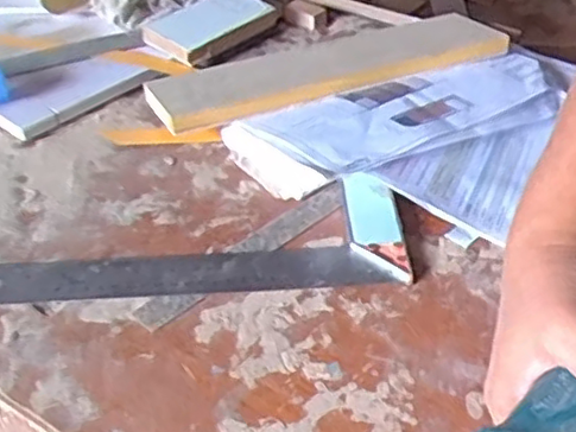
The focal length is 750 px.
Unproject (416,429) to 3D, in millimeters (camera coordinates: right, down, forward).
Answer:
(74, 123, 433)

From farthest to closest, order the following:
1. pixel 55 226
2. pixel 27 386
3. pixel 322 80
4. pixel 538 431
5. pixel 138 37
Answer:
pixel 138 37, pixel 322 80, pixel 55 226, pixel 27 386, pixel 538 431

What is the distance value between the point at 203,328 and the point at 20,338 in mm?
115

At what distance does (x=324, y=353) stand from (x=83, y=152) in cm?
28.7

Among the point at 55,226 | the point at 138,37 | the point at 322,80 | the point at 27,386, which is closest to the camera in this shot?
the point at 27,386

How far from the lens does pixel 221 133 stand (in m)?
0.64

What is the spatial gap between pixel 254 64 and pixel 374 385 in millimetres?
353

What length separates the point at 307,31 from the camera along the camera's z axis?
80.5 cm

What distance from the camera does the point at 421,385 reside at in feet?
1.50

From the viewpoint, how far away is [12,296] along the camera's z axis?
0.51 m

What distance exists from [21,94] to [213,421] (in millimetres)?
381

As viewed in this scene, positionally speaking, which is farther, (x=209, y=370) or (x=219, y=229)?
(x=219, y=229)

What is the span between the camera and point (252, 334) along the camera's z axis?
1.607 feet

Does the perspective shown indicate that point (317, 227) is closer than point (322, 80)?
Yes

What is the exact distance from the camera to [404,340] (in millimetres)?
483

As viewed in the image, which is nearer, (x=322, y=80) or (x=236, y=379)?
(x=236, y=379)

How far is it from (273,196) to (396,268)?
125 mm

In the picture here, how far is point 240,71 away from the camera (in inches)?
26.83

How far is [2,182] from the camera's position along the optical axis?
1.989 ft

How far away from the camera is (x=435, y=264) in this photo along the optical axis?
0.54 m

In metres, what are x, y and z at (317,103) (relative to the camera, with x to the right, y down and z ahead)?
(0.025, -0.095, 0.639)

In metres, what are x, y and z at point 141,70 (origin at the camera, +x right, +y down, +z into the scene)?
(-0.138, -0.137, 0.713)

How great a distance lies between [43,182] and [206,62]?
209 mm
